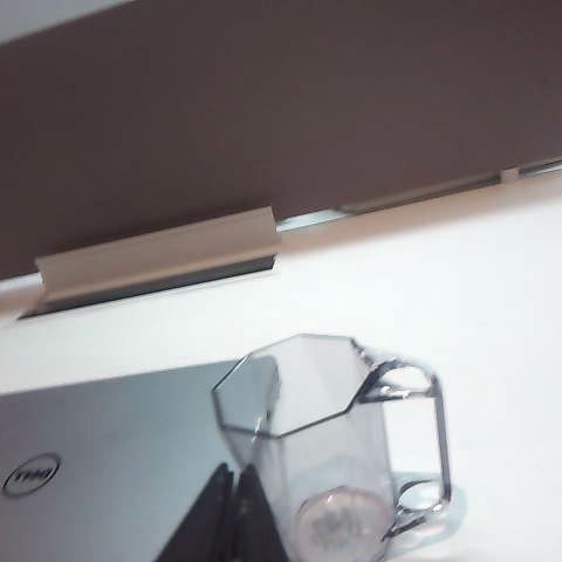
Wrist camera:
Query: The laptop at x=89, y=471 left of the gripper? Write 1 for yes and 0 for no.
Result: 1
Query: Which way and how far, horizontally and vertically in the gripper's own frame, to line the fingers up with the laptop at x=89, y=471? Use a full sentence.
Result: The alignment correction needed for the laptop at x=89, y=471 in the tool frame is 5.1 inches left and 8.8 inches down.
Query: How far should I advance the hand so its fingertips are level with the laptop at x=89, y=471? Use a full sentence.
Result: In the gripper's forward direction, the gap from the tips to the laptop at x=89, y=471 measures 7.1 inches.
